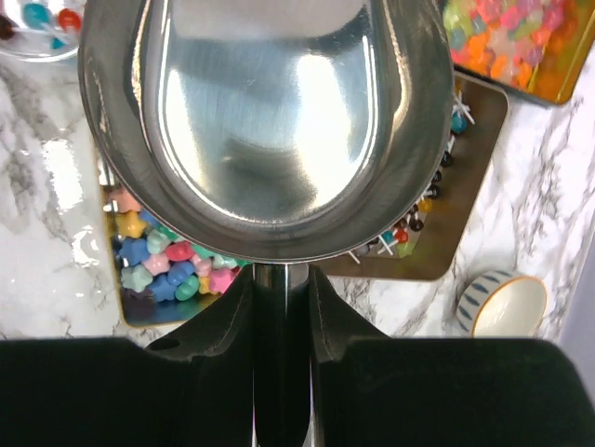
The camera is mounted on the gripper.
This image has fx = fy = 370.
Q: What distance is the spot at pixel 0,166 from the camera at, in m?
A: around 0.253 meters
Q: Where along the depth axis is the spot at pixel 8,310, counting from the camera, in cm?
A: around 28.7 centimeters
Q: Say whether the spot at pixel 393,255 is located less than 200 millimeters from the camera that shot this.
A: nope
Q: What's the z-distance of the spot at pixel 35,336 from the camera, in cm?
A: around 30.2 centimeters
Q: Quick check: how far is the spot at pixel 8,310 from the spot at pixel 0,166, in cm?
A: around 11.7 centimeters
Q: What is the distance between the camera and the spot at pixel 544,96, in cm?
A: around 35.7 centimeters
